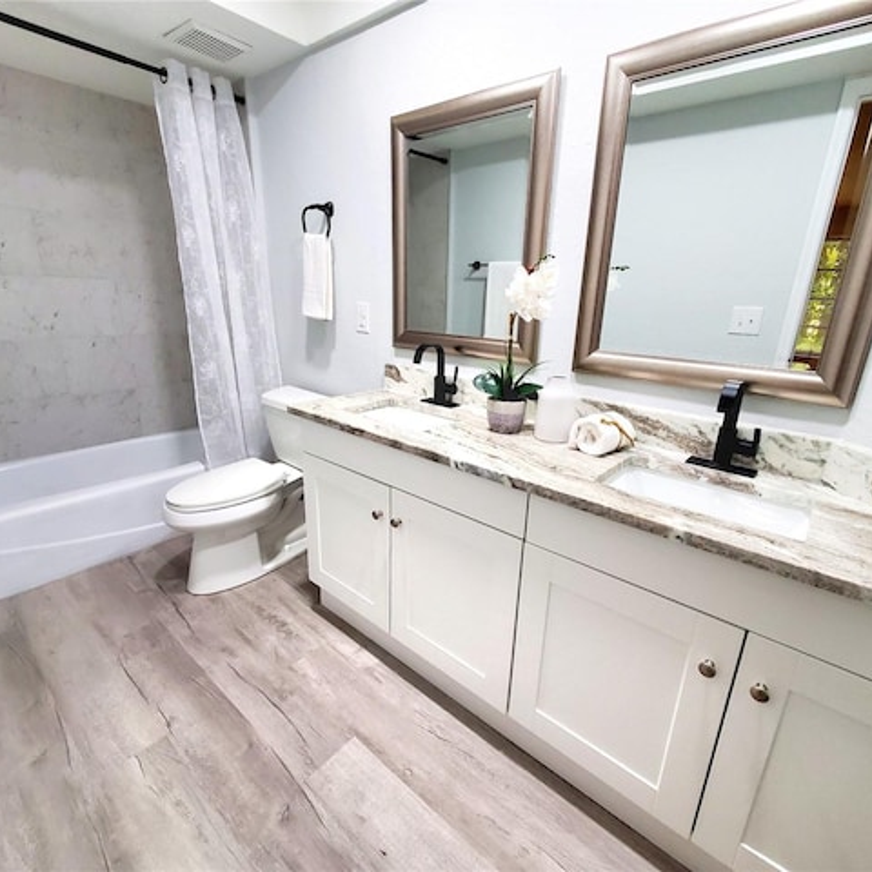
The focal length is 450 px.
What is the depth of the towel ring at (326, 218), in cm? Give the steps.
Edges: (327, 201), (327, 237)
True size ≈ 15.9 cm
Apparent size = 237 − 201 = 36 px
Distance = focal length × true size / apparent size = 450 × 15.9 / 36 = 198.8 cm
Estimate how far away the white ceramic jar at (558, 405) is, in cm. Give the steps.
Edges: (560, 375), (554, 443)
True size ≈ 19.4 cm
Apparent size = √((560 − 554)² + (443 − 375)²) = 68 px
Distance = focal length × true size / apparent size = 450 × 19.4 / 68 = 128.4 cm
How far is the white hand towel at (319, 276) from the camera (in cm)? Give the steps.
Edges: (317, 233), (317, 320)
True size ≈ 38.5 cm
Apparent size = 320 − 233 = 87 px
Distance = focal length × true size / apparent size = 450 × 38.5 / 87 = 199.1 cm
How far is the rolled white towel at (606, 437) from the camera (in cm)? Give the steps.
Edges: (568, 444), (632, 424)
True size ≈ 17.9 cm
Apparent size = √((632 − 568)² + (444 − 424)²) = 67 px
Distance = focal length × true size / apparent size = 450 × 17.9 / 67 = 120.2 cm
